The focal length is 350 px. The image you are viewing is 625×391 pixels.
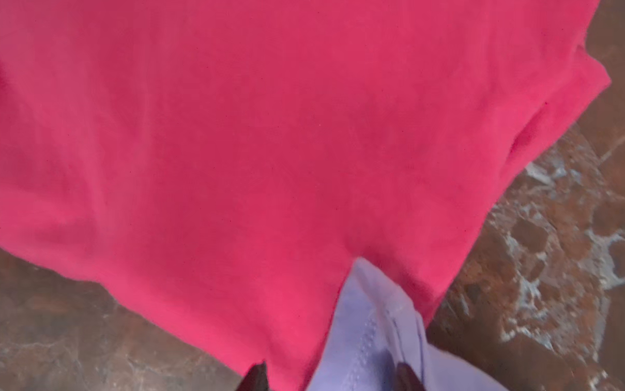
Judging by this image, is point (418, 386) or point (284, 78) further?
point (284, 78)

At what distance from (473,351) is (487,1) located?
0.15 meters

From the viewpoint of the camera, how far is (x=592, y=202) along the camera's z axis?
0.17m

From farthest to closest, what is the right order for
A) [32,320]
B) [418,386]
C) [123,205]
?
[32,320] → [123,205] → [418,386]

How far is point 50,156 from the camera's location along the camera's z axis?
0.429 feet

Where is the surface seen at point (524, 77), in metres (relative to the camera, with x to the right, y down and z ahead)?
(0.088, -0.045, 0.138)

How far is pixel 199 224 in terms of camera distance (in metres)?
0.13

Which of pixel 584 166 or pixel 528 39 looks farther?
pixel 584 166

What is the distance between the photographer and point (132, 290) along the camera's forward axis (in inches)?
4.95

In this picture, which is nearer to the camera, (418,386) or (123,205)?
(418,386)

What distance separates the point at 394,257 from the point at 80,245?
11.6 centimetres

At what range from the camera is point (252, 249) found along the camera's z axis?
13.2cm

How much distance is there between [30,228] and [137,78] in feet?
0.21

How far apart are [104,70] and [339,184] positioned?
9.1 cm

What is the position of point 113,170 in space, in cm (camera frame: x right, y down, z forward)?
(-6.8, -0.8, 12.4)

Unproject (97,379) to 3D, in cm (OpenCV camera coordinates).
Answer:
(-9.2, 7.4, 15.6)

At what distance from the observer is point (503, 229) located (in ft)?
0.56

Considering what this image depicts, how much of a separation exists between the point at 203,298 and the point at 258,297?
19 mm

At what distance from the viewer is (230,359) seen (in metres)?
0.14

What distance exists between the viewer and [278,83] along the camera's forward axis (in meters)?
0.13

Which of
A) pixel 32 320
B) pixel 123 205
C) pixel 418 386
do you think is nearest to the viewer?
pixel 418 386

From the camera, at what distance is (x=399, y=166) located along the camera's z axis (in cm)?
13.9

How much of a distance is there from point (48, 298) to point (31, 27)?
0.331ft
